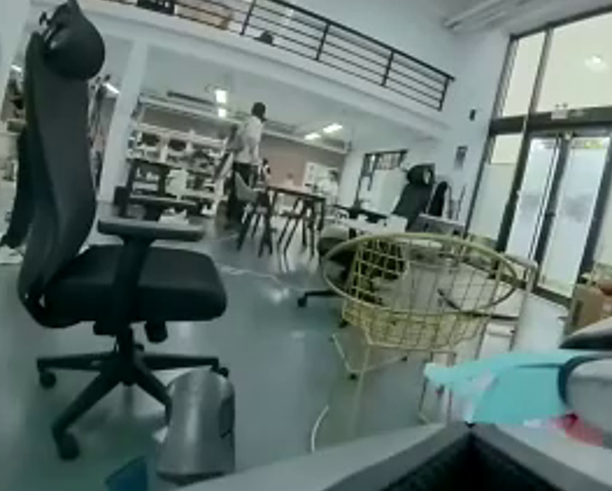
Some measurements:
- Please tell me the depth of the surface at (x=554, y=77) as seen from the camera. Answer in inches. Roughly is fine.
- 148 inches
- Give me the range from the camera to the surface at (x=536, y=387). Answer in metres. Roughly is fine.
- 0.12 metres
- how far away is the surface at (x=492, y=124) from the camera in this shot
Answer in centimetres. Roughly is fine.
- 490 centimetres
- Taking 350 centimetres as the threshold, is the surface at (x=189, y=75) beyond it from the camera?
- Yes
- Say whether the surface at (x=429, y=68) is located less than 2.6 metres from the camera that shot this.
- No
